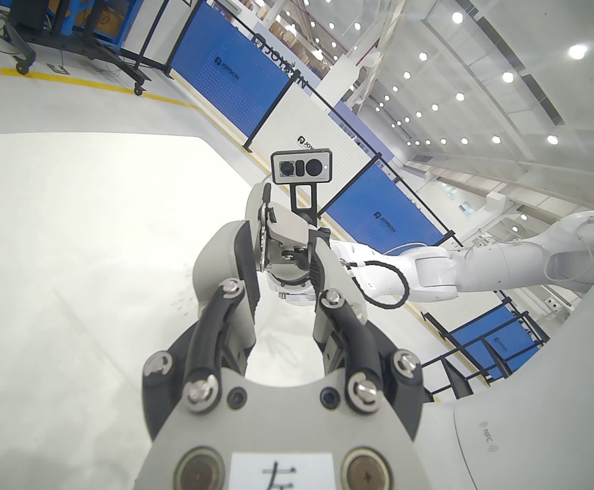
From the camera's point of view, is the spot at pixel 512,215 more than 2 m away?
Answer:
yes
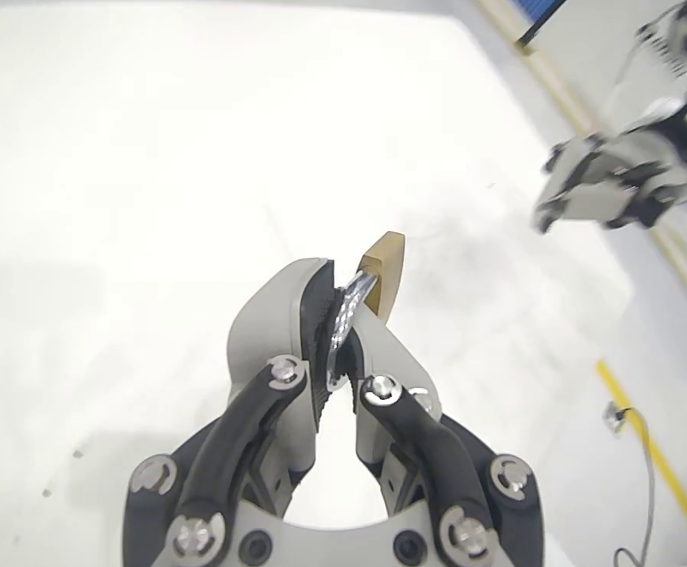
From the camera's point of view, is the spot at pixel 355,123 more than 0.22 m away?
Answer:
yes
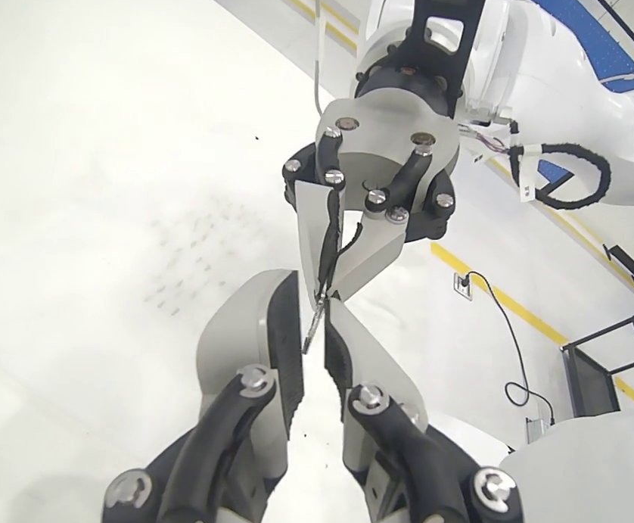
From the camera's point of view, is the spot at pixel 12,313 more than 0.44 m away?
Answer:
no
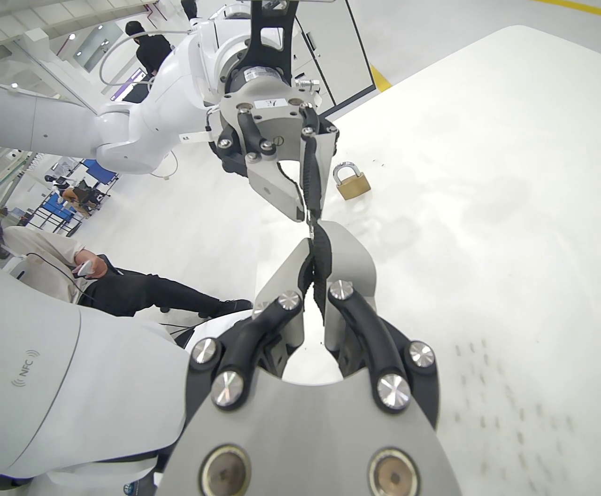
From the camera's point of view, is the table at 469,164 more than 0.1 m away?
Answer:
yes
